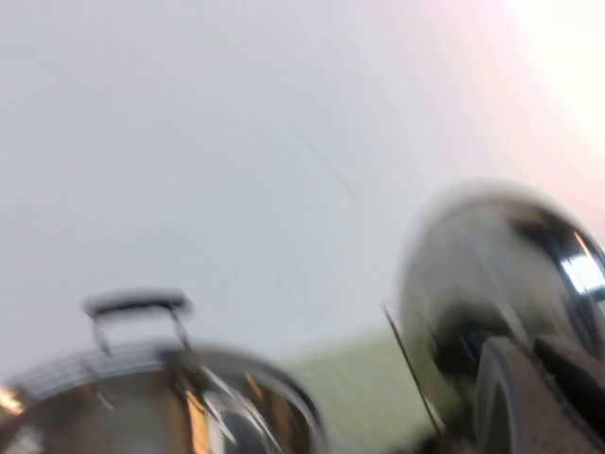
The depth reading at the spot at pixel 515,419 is 0.082 meters.
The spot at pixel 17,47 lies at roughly 0.477 meters from the camera.
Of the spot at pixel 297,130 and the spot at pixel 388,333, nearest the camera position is the spot at pixel 297,130.
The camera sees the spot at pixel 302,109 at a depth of 0.625 meters.
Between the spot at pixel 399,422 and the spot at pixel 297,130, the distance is 0.337 meters.
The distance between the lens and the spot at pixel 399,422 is 0.623 meters.
